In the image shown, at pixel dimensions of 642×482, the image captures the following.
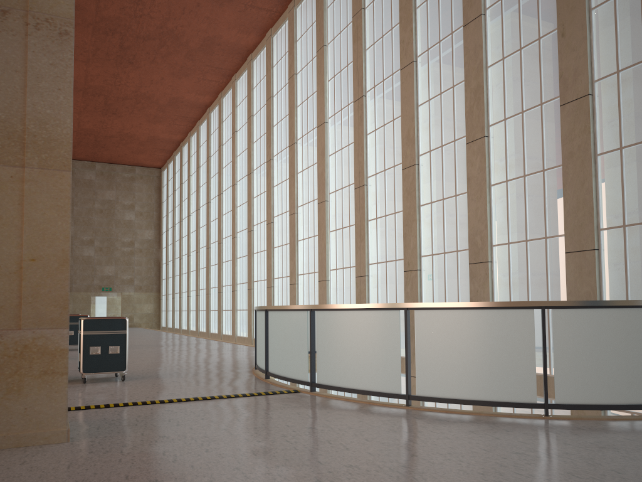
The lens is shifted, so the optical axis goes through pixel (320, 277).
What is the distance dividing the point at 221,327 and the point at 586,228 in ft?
97.4

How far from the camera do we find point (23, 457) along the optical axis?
6377 mm

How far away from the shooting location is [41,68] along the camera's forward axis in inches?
286

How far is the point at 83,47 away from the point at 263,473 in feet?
112

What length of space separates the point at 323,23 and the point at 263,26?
7142 mm

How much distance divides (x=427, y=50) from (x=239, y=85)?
20769 mm

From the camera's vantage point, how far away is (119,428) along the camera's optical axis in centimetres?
795

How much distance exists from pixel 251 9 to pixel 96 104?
61.4 ft

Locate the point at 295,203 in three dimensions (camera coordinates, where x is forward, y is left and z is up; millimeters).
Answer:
(27352, 1252, 3663)

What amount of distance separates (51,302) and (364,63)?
696 inches

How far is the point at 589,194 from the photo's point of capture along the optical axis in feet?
40.8

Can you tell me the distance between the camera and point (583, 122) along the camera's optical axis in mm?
12595

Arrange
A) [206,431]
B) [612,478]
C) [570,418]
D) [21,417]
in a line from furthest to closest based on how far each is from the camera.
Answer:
[570,418], [206,431], [21,417], [612,478]

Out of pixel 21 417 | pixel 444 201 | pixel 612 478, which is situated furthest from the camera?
pixel 444 201

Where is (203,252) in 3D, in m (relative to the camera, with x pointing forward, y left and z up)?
(44.16, 9.36, 1.97)

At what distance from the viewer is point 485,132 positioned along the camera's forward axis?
15.4m

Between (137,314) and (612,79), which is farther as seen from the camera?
(137,314)

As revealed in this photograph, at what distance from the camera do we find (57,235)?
23.7 ft

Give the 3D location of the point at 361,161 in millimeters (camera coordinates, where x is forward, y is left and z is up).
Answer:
(21589, -1574, 4502)

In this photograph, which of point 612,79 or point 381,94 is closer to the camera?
point 612,79

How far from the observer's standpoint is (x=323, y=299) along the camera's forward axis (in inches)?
958

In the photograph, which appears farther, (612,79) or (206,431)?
(612,79)

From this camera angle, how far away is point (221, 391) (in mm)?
11511
